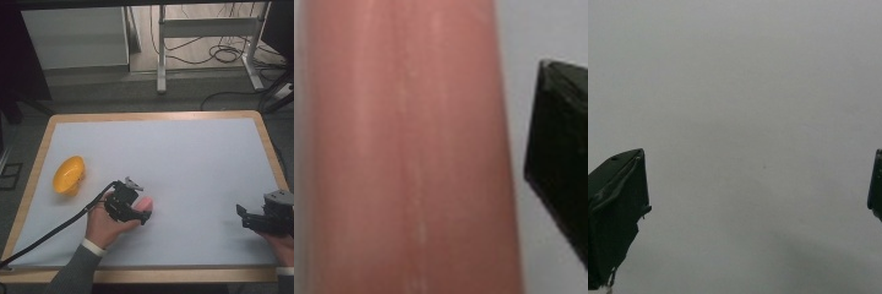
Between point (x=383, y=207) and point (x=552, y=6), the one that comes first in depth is point (x=383, y=207).
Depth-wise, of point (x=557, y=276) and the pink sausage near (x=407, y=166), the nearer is the pink sausage near (x=407, y=166).
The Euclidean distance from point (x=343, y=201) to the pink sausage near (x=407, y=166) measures 1 cm.
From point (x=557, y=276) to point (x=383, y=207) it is 7 cm.
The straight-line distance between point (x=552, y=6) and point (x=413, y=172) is 9 cm.
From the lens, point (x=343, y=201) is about 8 cm away.
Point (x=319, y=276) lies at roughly 8 cm from the camera.
